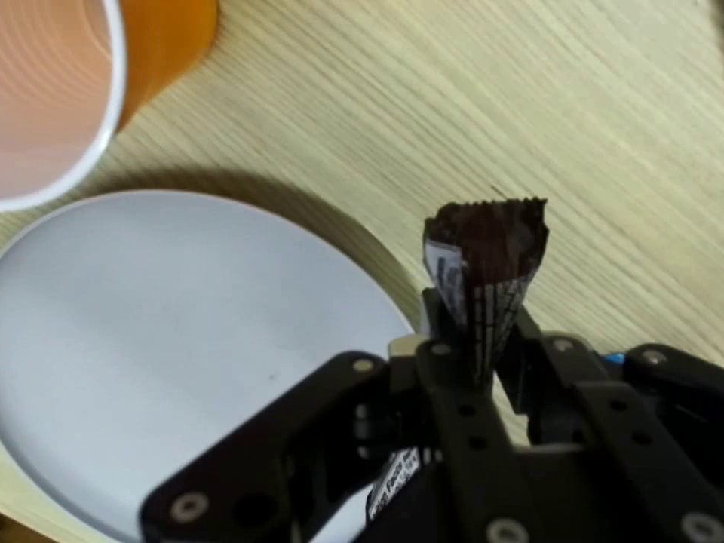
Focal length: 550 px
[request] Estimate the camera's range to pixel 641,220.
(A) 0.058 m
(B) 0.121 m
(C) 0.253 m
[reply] C
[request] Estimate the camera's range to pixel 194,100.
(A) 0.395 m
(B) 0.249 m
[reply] B
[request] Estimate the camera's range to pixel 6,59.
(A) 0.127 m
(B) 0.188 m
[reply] B
